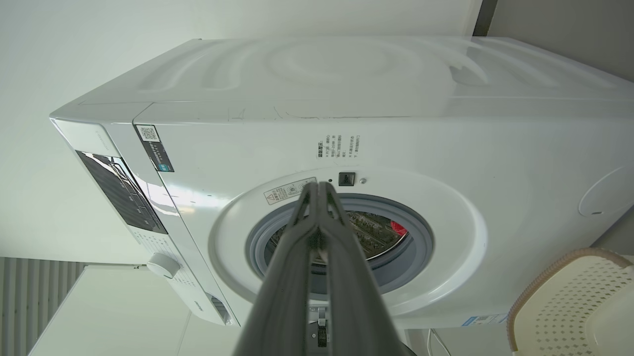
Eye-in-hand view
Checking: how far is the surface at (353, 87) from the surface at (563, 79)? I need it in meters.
distance from the surface at (353, 87) to the surface at (563, 79) is roughly 0.340 meters

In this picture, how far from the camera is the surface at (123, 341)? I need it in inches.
The camera sees the surface at (123, 341) at a depth of 46.8 inches.

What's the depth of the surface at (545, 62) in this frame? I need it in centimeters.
The distance between the lens and the surface at (545, 62) is 44.9 centimeters.

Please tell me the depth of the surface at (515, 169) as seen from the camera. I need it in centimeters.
In this image, the depth of the surface at (515, 169) is roughly 30.1 centimeters.

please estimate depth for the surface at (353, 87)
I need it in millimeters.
The surface at (353, 87) lies at roughly 335 millimeters from the camera.

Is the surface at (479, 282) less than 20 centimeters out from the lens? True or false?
False.

